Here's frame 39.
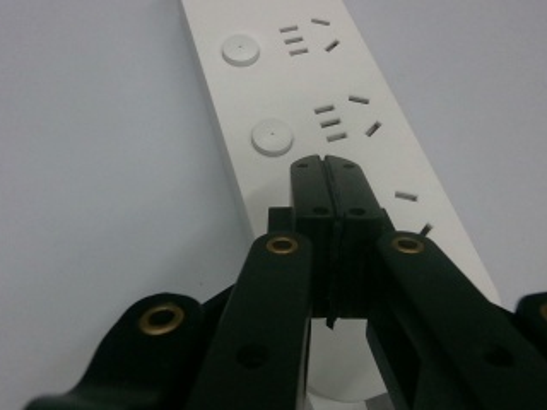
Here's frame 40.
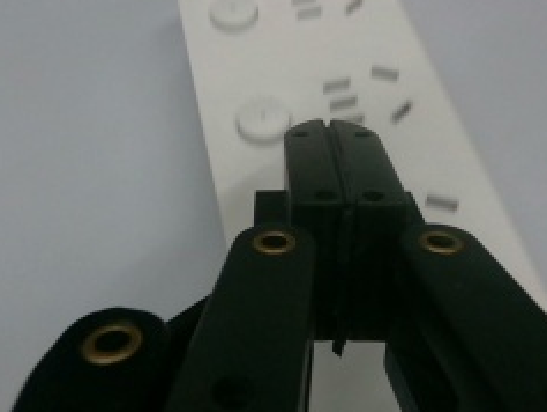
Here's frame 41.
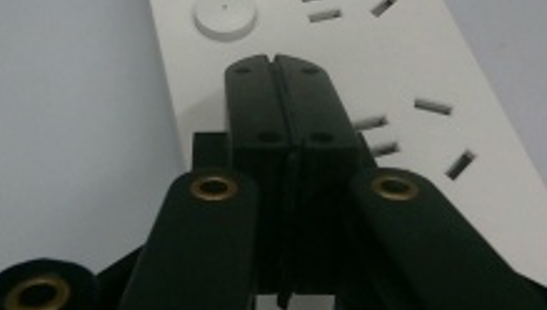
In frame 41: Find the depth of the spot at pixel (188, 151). 10.1 centimetres
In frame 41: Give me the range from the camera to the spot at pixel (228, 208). 7.2 centimetres
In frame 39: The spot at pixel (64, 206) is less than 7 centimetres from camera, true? no
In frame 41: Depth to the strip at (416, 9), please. 13.1 centimetres
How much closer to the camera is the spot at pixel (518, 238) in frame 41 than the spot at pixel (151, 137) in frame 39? 6.1 centimetres
